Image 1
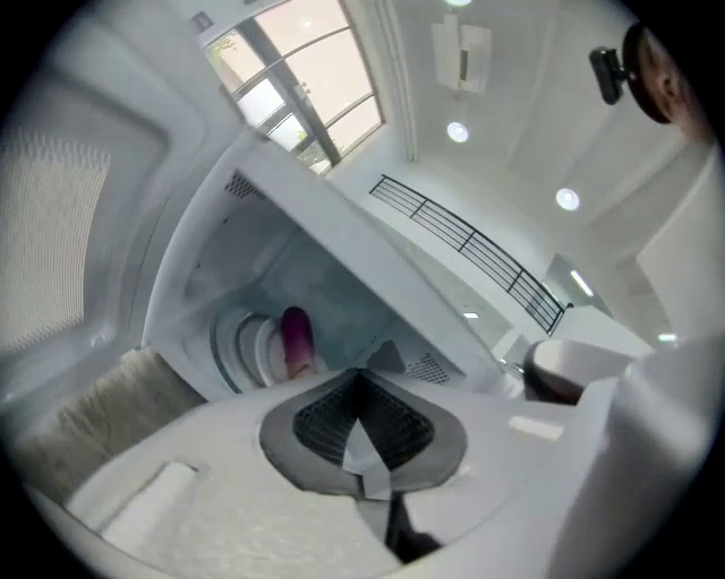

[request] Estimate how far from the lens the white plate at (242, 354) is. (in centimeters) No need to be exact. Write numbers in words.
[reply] eighteen centimetres
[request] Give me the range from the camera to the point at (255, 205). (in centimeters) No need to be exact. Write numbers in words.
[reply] sixteen centimetres
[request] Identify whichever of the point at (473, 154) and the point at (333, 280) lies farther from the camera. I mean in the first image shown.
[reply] the point at (473, 154)
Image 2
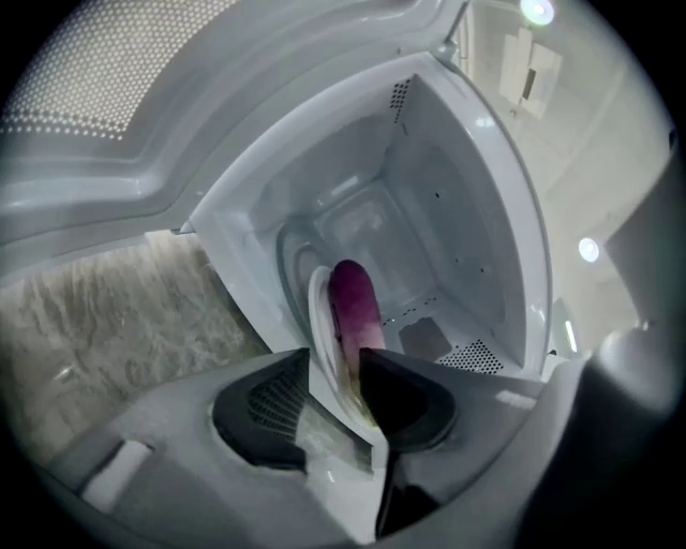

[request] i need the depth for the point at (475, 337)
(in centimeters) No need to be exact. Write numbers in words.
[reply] eighteen centimetres
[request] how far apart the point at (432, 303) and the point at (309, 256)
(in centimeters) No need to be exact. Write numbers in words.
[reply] twenty-seven centimetres
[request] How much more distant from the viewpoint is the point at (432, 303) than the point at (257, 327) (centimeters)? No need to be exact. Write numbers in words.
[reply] twenty-one centimetres
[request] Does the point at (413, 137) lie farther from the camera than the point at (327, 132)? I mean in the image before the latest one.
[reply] yep
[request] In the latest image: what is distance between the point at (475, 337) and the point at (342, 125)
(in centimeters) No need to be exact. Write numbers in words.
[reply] twenty-nine centimetres
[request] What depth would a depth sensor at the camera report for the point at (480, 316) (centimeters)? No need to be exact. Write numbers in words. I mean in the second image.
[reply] nineteen centimetres
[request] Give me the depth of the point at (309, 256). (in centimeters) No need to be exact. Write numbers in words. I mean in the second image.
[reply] twenty-two centimetres
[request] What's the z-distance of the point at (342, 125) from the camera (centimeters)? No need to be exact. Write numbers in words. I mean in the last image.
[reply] nine centimetres
